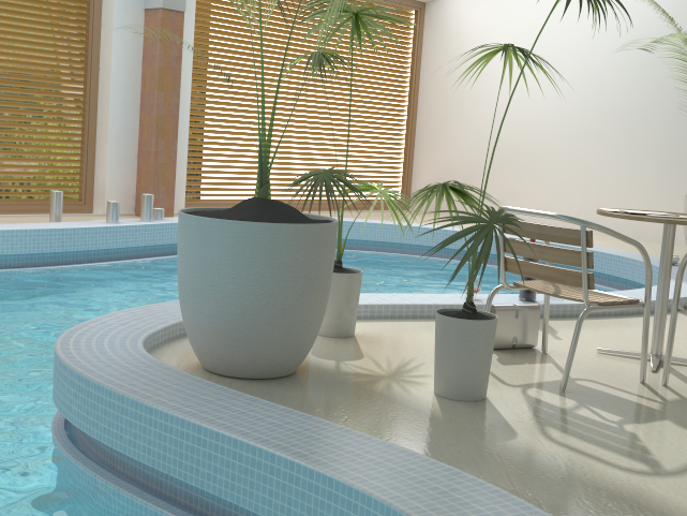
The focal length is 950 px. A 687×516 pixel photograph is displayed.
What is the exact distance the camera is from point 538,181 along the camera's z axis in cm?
1251

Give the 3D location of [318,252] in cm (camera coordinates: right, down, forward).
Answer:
(-10, -2, 374)

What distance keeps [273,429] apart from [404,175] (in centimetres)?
1113

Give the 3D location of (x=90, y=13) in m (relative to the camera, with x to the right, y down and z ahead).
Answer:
(-2.63, -2.54, 9.76)

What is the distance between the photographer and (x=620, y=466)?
309 centimetres

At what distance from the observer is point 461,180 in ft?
43.8

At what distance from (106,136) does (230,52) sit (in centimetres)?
232

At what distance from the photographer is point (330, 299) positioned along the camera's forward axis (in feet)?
15.4

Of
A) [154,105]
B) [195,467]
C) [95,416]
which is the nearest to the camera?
[195,467]

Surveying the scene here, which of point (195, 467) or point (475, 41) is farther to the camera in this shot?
point (475, 41)

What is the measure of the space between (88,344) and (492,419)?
1.64 m

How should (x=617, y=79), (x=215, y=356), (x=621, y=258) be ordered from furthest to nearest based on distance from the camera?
(x=617, y=79)
(x=621, y=258)
(x=215, y=356)

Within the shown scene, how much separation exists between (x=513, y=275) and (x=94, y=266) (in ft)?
13.5

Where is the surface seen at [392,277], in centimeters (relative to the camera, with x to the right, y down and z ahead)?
(46, 18, 881)

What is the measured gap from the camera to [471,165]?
43.4ft

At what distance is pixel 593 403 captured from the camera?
3.83 metres

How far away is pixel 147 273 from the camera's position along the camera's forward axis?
8.01 metres

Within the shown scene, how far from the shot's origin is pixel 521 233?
4.29 meters

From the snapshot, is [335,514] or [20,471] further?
[20,471]

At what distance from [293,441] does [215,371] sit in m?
1.06

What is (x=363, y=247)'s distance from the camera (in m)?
10.7

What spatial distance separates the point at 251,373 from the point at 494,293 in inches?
50.7
